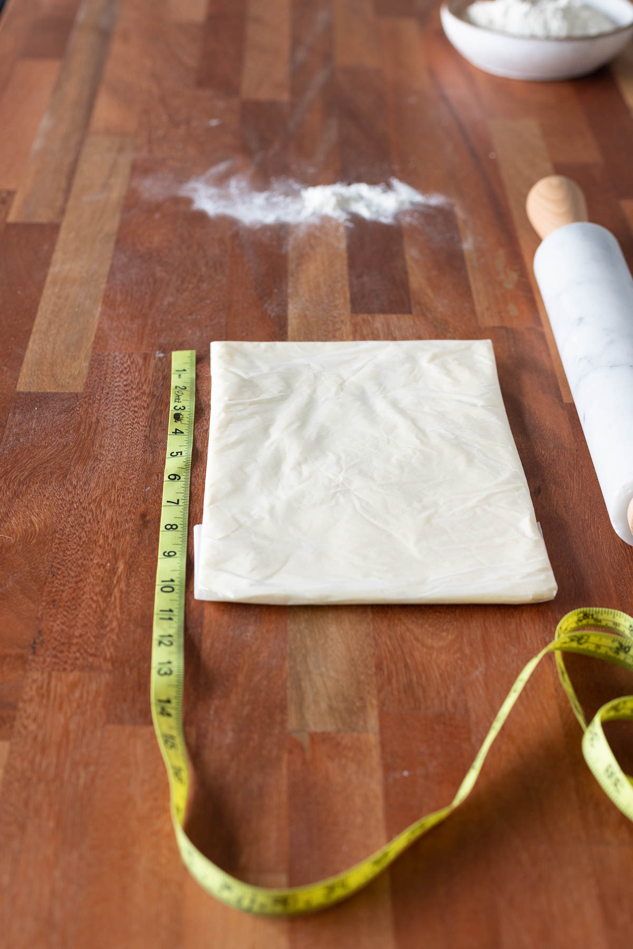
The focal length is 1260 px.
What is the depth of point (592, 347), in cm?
108.6
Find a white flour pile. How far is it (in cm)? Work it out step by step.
Location: (303, 199)
Opposite edges: (179, 192), (445, 203)
Span in the image = √((445 - 179)² + (203 - 192)²) = 266 px
Real span ≈ 28.0 cm
Distance from the camera = focal length × real span / span in the image = 1260 × 28.0 / 266 = 132.6 cm
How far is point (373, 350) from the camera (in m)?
1.132
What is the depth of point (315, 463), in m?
1.036
